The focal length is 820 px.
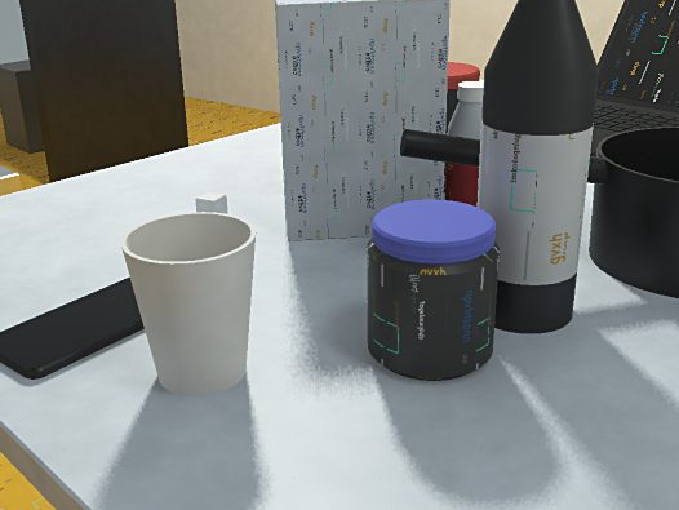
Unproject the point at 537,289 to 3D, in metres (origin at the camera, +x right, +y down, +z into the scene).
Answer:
(0.142, 0.025, 0.595)

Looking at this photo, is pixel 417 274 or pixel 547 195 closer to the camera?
pixel 417 274

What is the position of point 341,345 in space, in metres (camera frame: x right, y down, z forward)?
(0.001, 0.066, 0.599)

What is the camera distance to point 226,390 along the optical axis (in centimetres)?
54.6

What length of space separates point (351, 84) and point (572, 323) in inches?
10.99

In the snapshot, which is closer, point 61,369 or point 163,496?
point 163,496

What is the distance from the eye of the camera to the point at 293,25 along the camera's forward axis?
69.9 cm

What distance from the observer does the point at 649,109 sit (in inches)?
45.52

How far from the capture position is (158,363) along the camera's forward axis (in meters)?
0.540

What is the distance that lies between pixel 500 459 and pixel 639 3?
945mm

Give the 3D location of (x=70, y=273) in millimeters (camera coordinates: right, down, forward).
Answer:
(-240, 16, 722)

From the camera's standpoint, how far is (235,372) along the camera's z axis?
1.795ft

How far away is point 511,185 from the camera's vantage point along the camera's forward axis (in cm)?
56.9

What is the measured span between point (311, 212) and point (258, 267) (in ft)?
0.268

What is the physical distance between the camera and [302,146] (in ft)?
2.437

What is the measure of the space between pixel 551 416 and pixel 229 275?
0.219 m

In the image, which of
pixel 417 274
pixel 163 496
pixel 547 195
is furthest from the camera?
pixel 547 195

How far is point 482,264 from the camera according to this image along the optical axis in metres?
0.526

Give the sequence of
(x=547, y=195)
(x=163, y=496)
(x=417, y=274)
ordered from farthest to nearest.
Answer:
(x=547, y=195) → (x=417, y=274) → (x=163, y=496)

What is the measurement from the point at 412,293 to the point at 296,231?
0.270 metres

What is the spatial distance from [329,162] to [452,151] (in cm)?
13.4

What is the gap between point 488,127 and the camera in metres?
0.572
